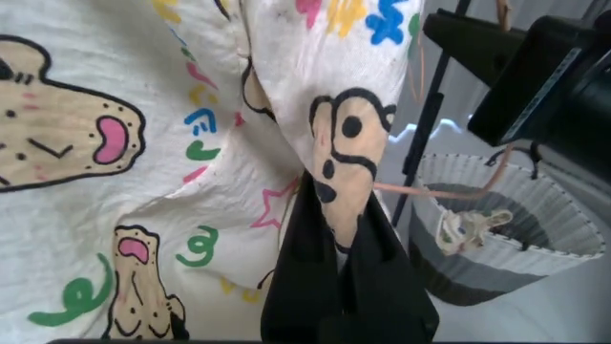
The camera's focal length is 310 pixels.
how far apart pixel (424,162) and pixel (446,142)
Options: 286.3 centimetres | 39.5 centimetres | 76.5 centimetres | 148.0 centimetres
76.5 centimetres
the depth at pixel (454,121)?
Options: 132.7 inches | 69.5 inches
69.5 inches
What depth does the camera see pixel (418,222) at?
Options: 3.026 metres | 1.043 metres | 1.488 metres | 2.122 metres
1.043 metres
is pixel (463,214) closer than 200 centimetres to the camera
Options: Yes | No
Yes
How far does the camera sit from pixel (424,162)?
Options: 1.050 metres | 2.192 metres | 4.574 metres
1.050 metres
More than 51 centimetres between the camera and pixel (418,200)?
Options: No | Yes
Yes
